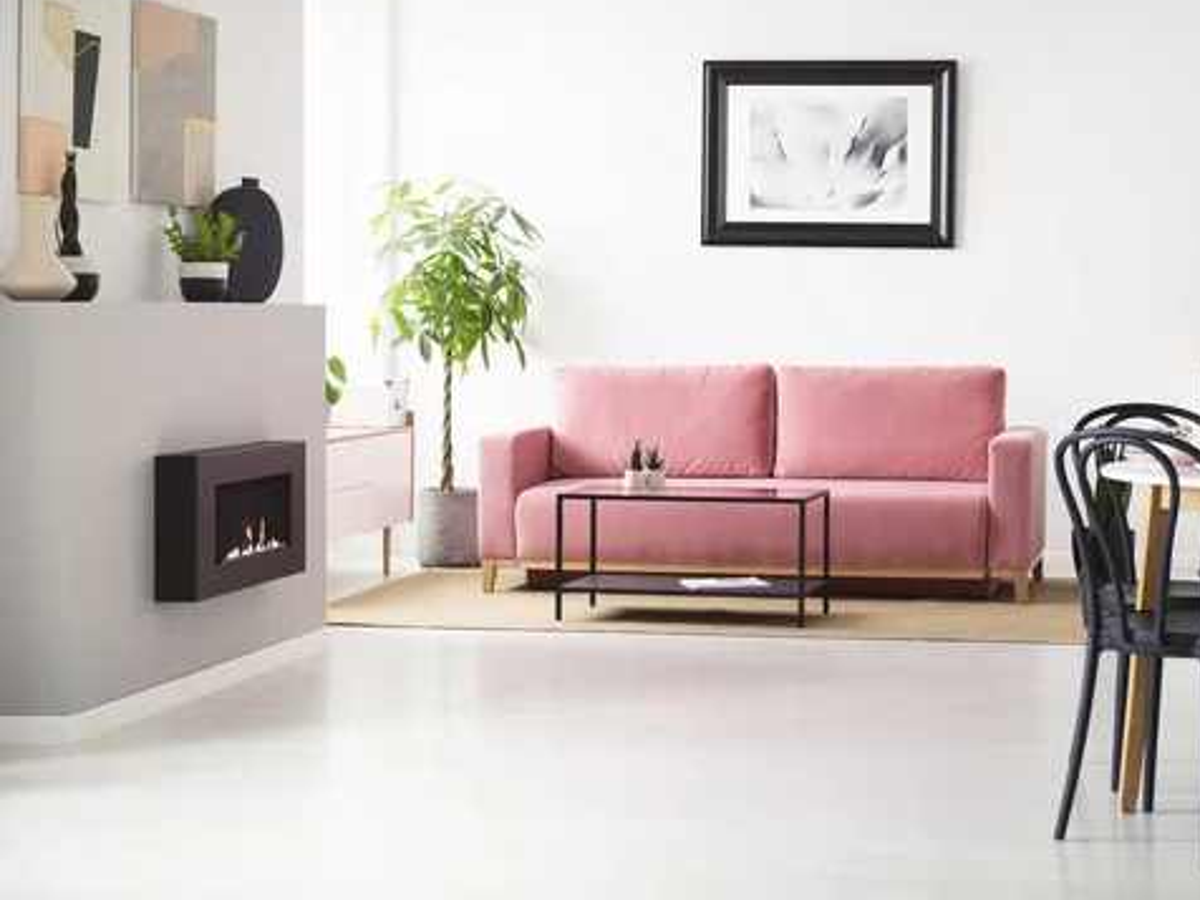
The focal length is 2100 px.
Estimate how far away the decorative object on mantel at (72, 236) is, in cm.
541.8
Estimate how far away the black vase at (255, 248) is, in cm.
629.7
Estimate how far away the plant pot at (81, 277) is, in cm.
541.0
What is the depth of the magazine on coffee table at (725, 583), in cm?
719.3
